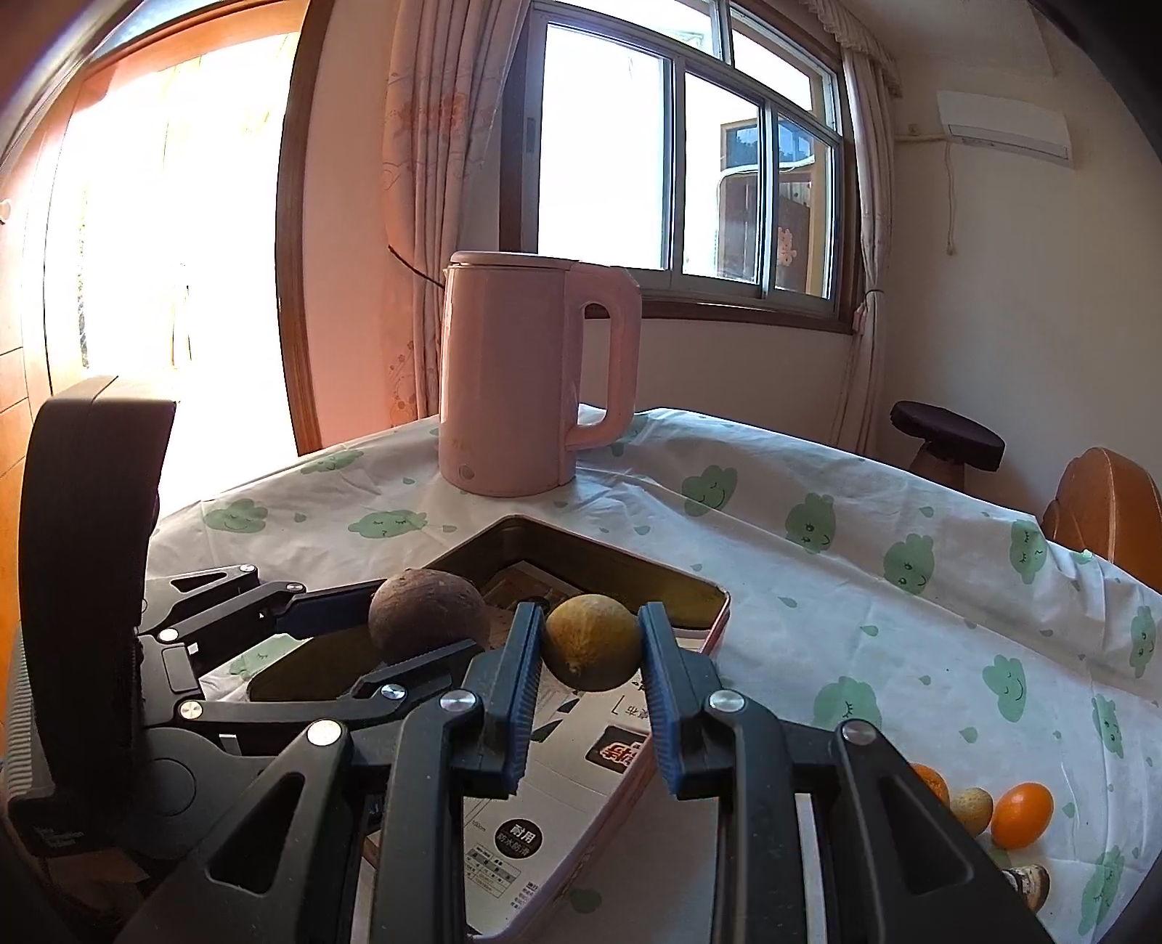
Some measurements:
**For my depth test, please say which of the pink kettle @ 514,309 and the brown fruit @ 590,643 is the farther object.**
the pink kettle

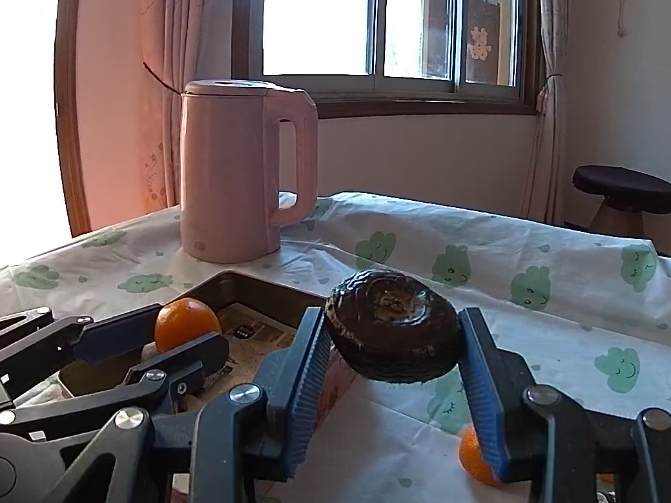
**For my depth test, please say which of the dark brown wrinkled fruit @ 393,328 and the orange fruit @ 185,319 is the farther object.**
the orange fruit

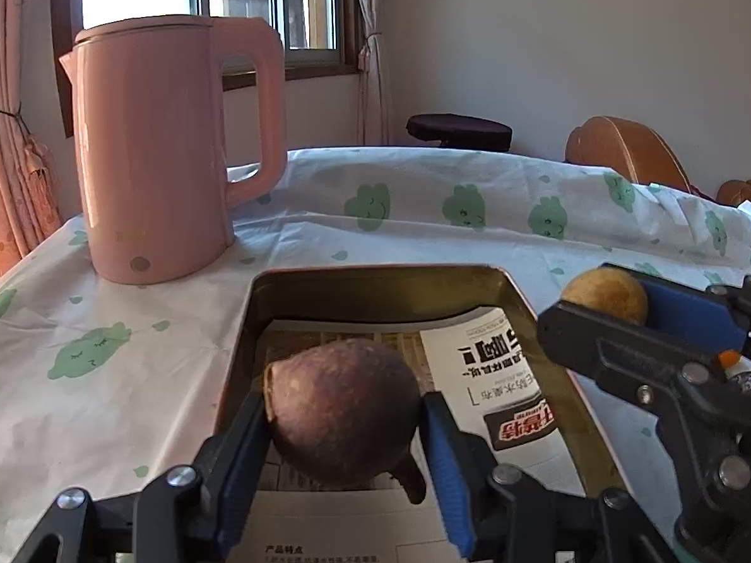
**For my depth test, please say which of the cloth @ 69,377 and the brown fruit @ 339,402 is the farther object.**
the cloth

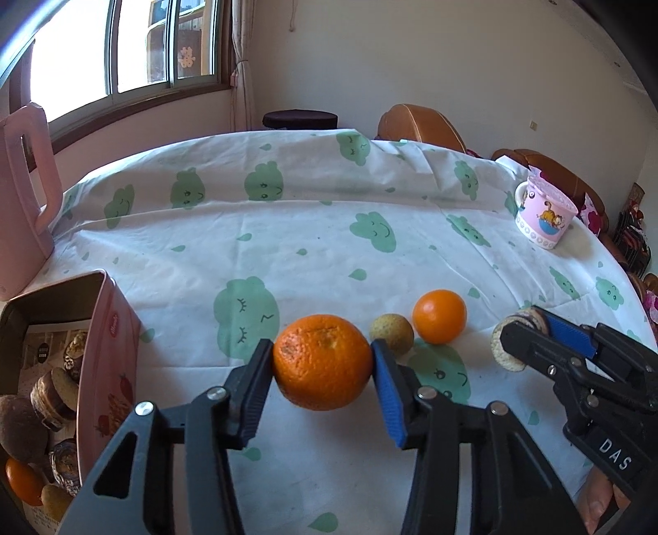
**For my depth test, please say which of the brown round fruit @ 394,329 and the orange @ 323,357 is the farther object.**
the brown round fruit

